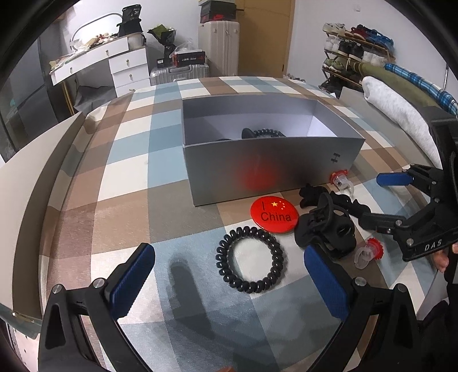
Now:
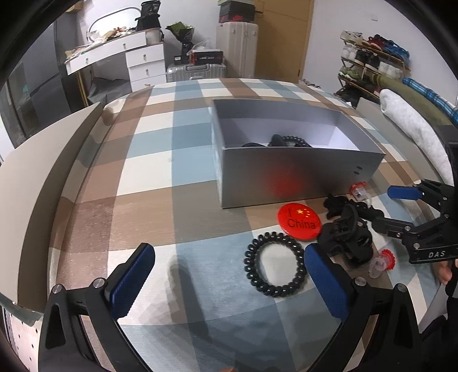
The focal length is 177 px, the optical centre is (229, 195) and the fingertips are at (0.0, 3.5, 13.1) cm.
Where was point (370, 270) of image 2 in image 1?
[356, 260]
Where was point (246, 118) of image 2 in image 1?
[219, 115]
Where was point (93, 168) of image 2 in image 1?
[76, 177]
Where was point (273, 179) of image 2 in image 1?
[241, 172]
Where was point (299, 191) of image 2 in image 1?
[273, 183]
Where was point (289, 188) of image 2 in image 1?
[261, 181]
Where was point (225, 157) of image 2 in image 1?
[187, 154]
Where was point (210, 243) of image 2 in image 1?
[183, 241]
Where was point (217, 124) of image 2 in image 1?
[183, 124]
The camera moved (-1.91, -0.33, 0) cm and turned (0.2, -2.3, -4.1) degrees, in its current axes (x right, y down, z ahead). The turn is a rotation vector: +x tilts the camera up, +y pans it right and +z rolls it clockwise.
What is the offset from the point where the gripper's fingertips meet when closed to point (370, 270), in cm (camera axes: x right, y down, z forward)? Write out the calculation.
Match in image 1: (356, 260)
Lens distortion: too large to triangulate
Depth by eye ≈ 11.4 cm
Right of the camera ≈ 13.3 cm
Down from the camera ≈ 7.0 cm
Offset = (right, down, depth) - fingertips = (13.3, 7.0, 11.4) - (0.0, 3.5, 13.1) = (13.3, 3.5, -1.7) cm
Between the fingers? no
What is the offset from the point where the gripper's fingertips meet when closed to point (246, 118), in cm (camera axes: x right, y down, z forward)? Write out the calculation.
Match in image 1: (219, 115)
Lens distortion: too large to triangulate
Depth by eye ≈ 19.0 cm
Right of the camera ≈ 2.0 cm
Down from the camera ≈ -8.9 cm
Offset = (right, down, depth) - fingertips = (2.0, -8.9, 19.0) - (0.0, 3.5, 13.1) = (2.0, -12.4, 5.9) cm
Between the fingers? no
